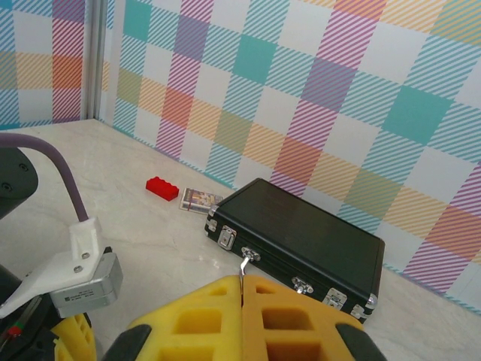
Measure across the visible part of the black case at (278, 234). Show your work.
Actual span ~ 28.9 cm
Edge pixels: (219, 204), (379, 285)
Apparent span = sqrt((379 - 219)**2 + (285 - 204)**2) = 179 px
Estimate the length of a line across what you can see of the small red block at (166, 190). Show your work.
Actual span ~ 6.9 cm
Edge pixels: (148, 180), (177, 196)
Apparent span = sqrt((177 - 148)**2 + (196 - 180)**2) = 33 px
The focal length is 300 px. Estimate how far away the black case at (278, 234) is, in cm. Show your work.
Depth = focal length * actual span / apparent span = 300 * 28.9 / 179 = 48.4 cm
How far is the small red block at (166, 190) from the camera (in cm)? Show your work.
Depth = focal length * actual span / apparent span = 300 * 6.9 / 33 = 62.7 cm
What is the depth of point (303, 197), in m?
0.697
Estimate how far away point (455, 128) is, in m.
0.530
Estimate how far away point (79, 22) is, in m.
0.781
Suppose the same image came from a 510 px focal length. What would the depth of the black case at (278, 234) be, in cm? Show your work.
Depth = focal length * actual span / apparent span = 510 * 28.9 / 179 = 82.3 cm
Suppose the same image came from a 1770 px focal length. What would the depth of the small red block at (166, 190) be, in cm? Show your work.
Depth = focal length * actual span / apparent span = 1770 * 6.9 / 33 = 370.1 cm
